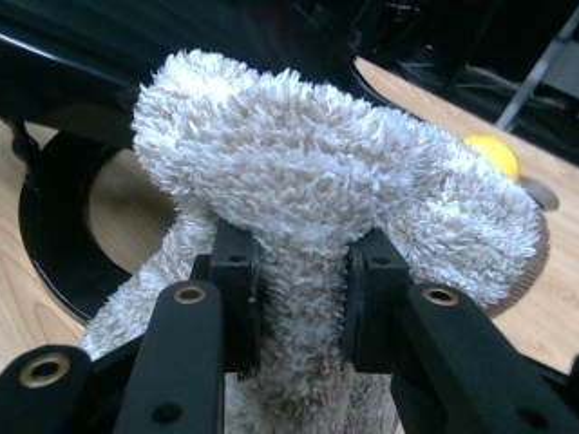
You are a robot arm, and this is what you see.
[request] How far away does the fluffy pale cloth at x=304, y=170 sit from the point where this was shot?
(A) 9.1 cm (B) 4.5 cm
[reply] A
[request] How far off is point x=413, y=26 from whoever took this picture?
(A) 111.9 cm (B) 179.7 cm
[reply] B
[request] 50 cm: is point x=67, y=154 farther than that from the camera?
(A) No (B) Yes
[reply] A
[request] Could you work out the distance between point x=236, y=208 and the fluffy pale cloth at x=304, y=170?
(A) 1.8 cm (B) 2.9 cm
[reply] A
